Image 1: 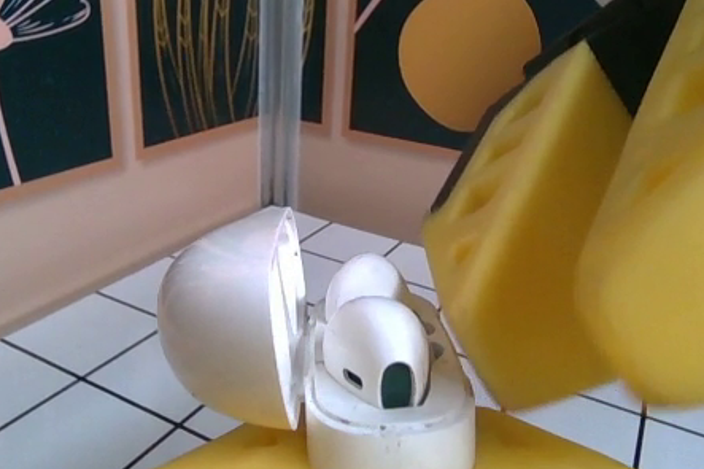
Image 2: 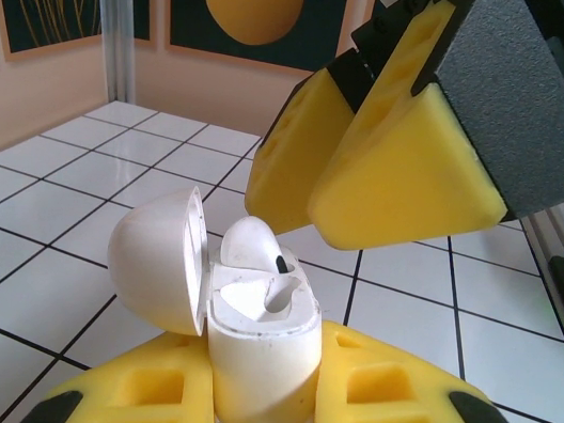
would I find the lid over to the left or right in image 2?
left
